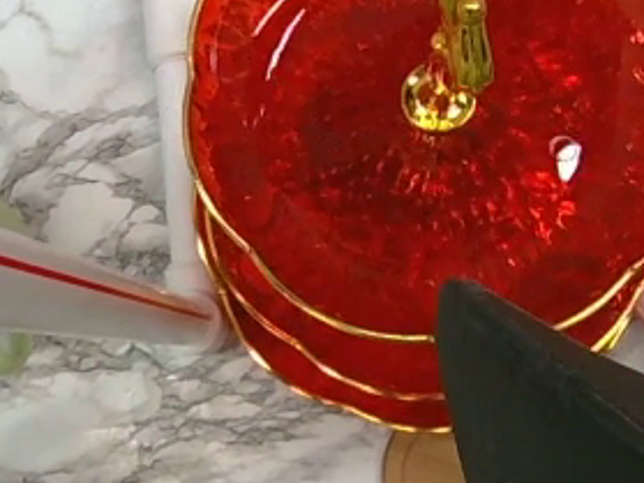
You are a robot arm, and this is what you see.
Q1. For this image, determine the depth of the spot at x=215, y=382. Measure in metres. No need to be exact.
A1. Its depth is about 0.51 metres.

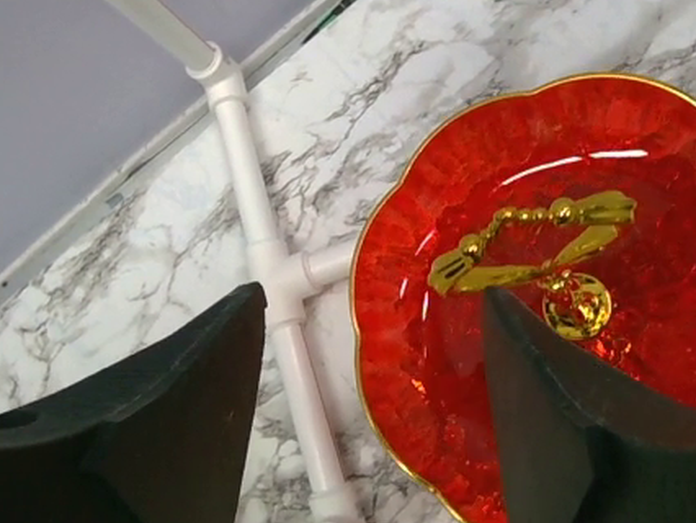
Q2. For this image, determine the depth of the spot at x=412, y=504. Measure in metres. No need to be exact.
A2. Its depth is about 0.46 metres.

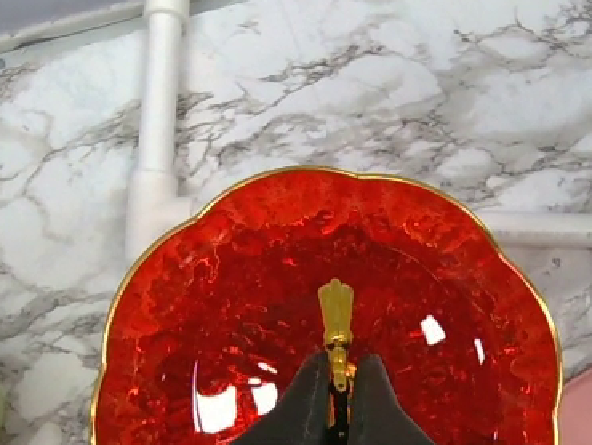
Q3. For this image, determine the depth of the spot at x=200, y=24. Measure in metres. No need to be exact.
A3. Its depth is about 0.54 metres.

